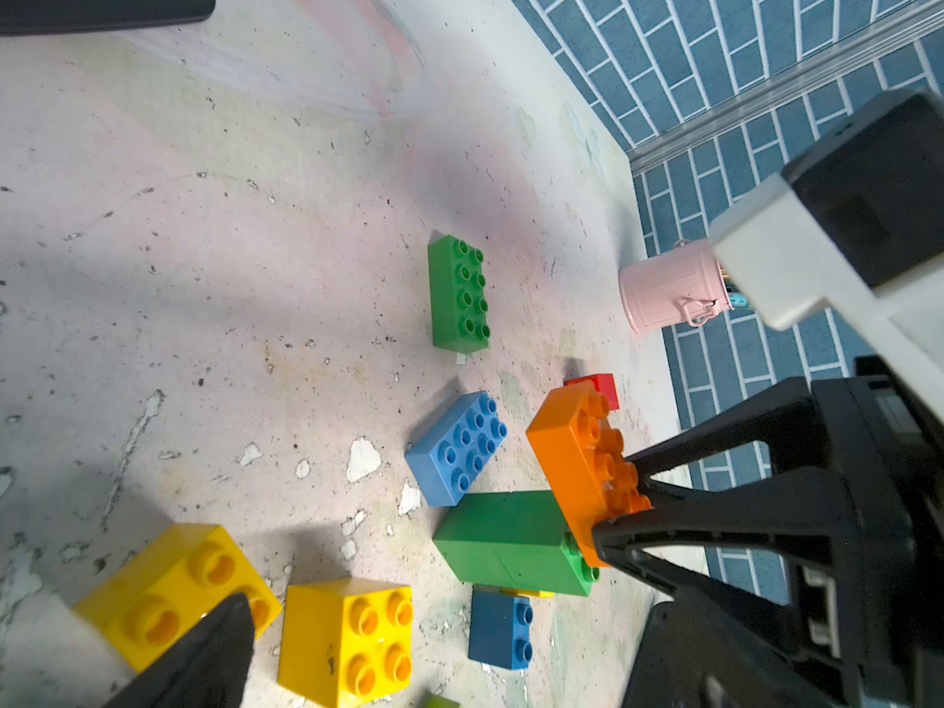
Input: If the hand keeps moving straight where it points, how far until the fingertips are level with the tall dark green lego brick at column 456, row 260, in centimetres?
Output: Roughly 19.8 cm.
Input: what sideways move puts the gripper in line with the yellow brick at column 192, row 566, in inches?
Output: 2.8 in left.
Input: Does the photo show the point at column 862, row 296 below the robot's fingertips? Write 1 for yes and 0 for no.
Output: 0.
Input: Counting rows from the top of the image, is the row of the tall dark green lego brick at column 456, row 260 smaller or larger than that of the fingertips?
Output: Smaller.
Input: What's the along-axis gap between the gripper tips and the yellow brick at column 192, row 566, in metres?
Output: Roughly 0.014 m.
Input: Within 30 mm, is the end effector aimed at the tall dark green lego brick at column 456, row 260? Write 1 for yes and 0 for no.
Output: 1
